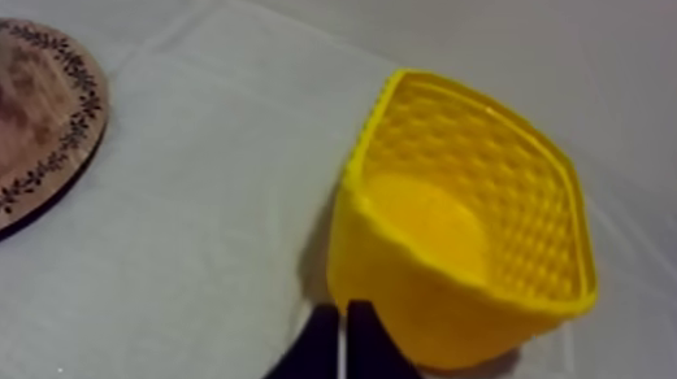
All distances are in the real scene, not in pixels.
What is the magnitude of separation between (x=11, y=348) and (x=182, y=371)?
107 millimetres

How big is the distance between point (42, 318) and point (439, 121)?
1.160 ft

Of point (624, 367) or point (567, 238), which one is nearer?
point (567, 238)

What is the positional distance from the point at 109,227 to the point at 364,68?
0.377 m

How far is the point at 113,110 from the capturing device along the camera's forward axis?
409mm

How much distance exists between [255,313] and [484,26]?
18.06 inches

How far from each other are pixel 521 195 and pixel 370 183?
5.44 inches

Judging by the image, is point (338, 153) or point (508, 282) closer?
point (508, 282)

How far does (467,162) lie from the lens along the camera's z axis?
18.20 inches

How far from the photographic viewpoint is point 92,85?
40.0cm

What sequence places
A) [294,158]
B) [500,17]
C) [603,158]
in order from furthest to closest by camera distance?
[603,158]
[500,17]
[294,158]

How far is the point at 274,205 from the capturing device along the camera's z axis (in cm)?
39.6

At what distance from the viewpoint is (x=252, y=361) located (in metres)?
0.296

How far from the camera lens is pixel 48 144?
1.114ft

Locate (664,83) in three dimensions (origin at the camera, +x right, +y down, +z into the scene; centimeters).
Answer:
(44.1, -14.8, 57.2)

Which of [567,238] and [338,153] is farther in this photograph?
[338,153]

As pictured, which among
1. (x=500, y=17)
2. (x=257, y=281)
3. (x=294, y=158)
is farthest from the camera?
(x=500, y=17)

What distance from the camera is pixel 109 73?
0.441 m

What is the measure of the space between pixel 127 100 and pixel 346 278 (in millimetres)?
265

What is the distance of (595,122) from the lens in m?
0.632

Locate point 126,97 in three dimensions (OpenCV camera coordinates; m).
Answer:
(-0.192, -0.083, 0.424)

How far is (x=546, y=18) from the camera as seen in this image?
56.7 cm

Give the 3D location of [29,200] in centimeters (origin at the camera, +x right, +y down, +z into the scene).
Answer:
(-21.3, 0.6, 30.1)
